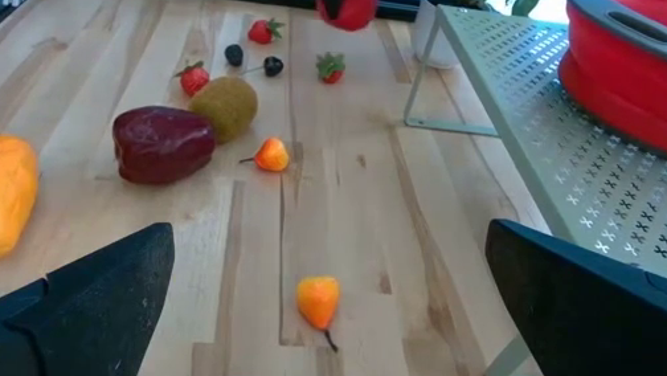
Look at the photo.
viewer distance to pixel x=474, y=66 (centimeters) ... 34
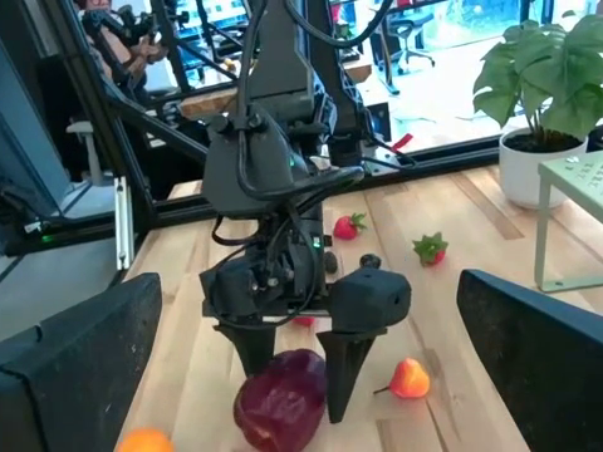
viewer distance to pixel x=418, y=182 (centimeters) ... 67
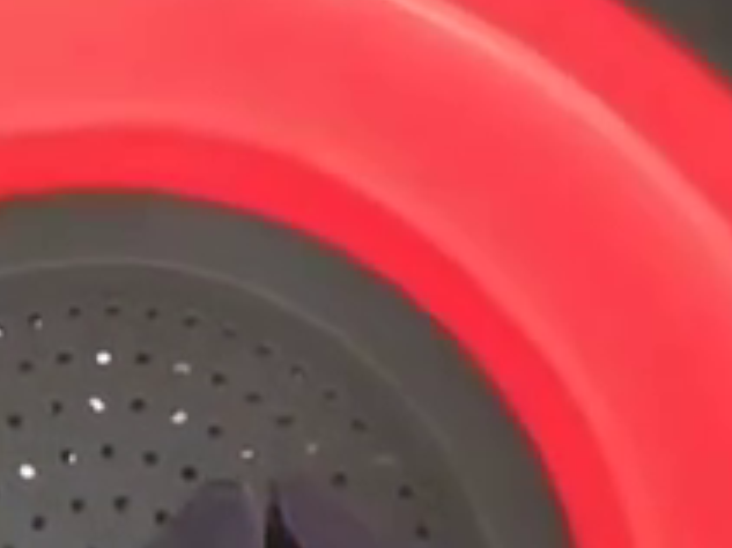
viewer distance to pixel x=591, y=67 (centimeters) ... 16
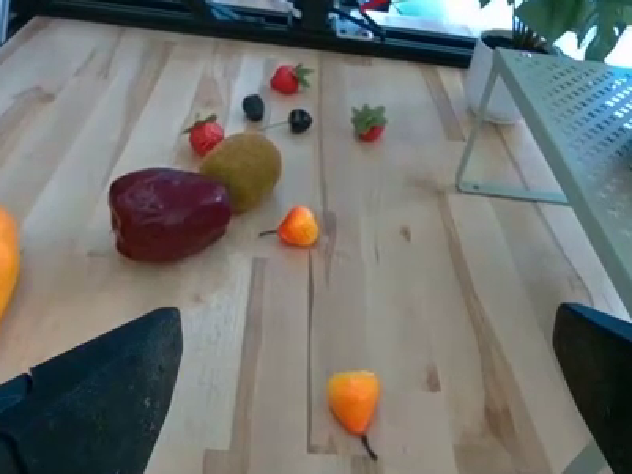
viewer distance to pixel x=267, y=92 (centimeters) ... 60
